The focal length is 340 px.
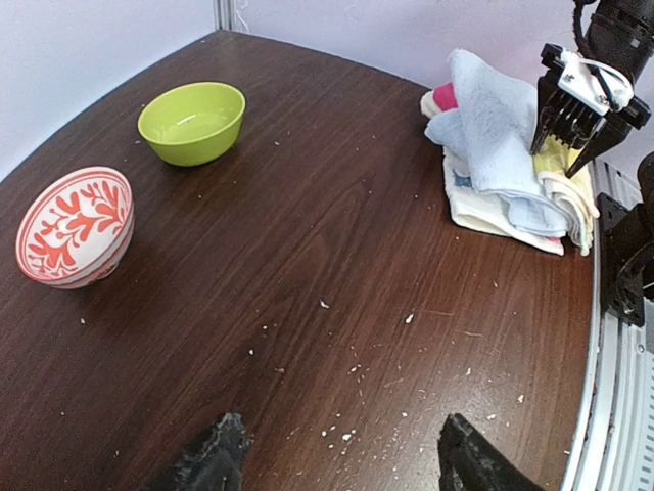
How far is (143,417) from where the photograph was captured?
0.20 metres

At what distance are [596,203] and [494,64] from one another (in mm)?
252

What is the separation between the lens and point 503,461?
63 millimetres

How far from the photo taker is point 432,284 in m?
0.29

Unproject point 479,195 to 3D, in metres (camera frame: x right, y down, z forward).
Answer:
(0.147, -0.061, 0.327)

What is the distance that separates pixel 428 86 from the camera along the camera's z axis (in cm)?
51.0

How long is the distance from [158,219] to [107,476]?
0.23 meters

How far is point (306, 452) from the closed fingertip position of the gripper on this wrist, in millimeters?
139

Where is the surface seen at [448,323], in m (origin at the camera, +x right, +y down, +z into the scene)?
(0.092, 0.055, 0.268)

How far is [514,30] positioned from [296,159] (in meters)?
0.37

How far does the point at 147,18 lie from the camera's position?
0.43 metres

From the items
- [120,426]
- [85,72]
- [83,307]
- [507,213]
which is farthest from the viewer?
[85,72]

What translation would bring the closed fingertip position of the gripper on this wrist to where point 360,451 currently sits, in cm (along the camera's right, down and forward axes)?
(1.6, 8.1, 11.6)

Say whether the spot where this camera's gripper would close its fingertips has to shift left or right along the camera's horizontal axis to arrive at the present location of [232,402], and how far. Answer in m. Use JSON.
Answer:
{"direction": "left", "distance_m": 0.073}

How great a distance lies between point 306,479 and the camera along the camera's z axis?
195mm

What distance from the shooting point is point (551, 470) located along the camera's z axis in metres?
0.20

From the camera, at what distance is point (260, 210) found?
0.31m

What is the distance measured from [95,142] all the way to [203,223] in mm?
222

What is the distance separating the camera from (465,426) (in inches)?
3.14

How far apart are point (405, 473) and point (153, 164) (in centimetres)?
37.5

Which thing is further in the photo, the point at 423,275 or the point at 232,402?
the point at 423,275

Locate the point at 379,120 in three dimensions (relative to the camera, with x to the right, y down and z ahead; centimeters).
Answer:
(5.5, -17.1, 40.9)

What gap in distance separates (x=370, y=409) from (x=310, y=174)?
229 mm

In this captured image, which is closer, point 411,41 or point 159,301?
point 159,301

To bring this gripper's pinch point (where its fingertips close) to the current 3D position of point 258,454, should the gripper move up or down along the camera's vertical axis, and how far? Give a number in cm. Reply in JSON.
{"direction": "down", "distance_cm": 8.0}

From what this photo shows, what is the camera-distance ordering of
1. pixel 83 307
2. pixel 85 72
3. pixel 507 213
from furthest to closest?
pixel 85 72
pixel 507 213
pixel 83 307

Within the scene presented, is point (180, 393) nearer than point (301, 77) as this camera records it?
Yes
